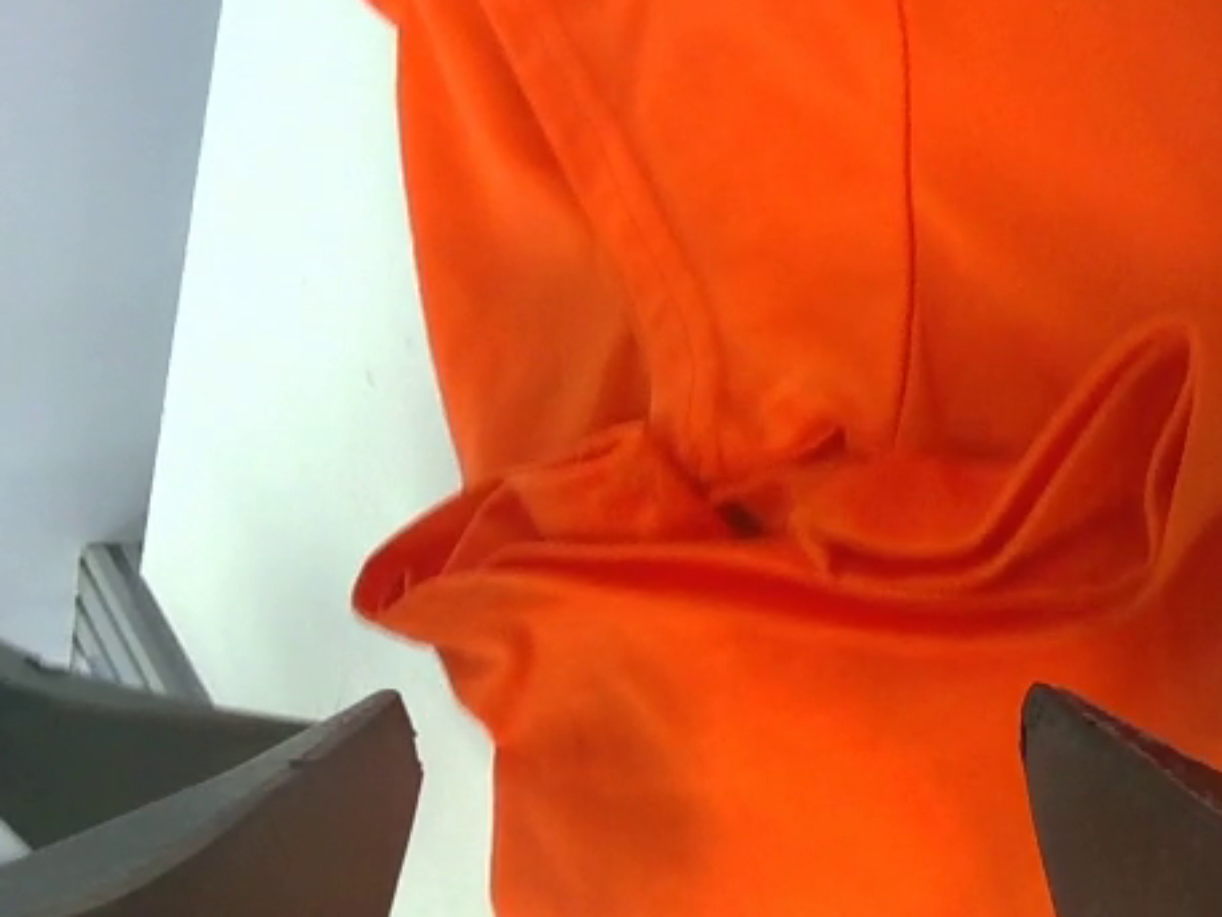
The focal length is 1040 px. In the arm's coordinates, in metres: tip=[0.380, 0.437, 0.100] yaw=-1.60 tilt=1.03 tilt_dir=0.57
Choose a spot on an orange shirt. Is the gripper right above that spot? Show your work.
Orange shirt: at (899, 296)
Where the gripper would land: (983, 658)
Error right in the image ≈ -0.020 m
Error up in the image ≈ 0.071 m
Image right, in the arm's axes = (cos(yaw), sin(yaw)) = (cos(-1.60), sin(-1.60)) = (-0.029, -1.000)
Image up, in the arm's axes = (-sin(yaw), cos(yaw)) = (1.000, -0.029)
Move = error right × image right + error up × image up = -0.020 × (-0.029, -1.000) + 0.071 × (1.000, -0.029) = (0.072, 0.018) m
New position = tip + move = (0.380, 0.437) + (0.072, 0.018) = (0.452, 0.455) m
Length of the move = √(0.072² + 0.018²) = 0.074 m
Lined up (within 0.02 m)? 0.074 ≥ 0.02, so no
